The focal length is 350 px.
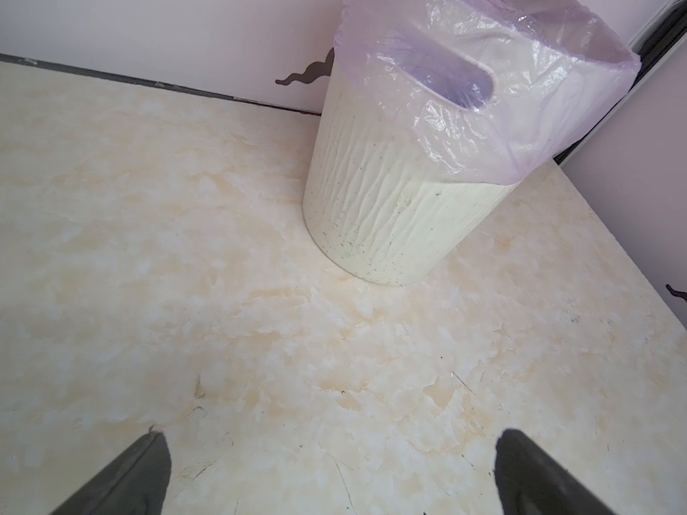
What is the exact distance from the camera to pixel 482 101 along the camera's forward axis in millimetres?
255

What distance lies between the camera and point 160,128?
493mm

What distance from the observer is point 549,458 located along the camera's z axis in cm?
8.2

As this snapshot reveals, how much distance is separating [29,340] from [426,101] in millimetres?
383

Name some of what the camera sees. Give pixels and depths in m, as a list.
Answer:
- thin pink bag (498, 65): 0.238 m

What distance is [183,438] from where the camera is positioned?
29.6 cm

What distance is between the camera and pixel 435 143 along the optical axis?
27.4cm

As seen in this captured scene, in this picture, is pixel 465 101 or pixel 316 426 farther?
pixel 316 426

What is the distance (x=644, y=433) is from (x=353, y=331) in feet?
1.33

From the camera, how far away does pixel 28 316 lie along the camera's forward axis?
0.31 m

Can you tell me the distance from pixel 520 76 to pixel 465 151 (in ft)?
0.19

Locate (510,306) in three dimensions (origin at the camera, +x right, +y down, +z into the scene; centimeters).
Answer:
(24.4, 6.6, 52.5)

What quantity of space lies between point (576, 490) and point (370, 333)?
34.8 cm

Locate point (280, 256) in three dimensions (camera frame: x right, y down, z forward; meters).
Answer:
(-0.079, -0.002, 0.438)

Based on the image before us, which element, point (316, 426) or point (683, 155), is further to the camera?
point (683, 155)

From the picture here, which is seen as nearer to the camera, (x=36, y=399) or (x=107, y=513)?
(x=107, y=513)

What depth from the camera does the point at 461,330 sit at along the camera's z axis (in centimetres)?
46.8

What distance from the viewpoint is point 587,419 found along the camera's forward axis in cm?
45.6
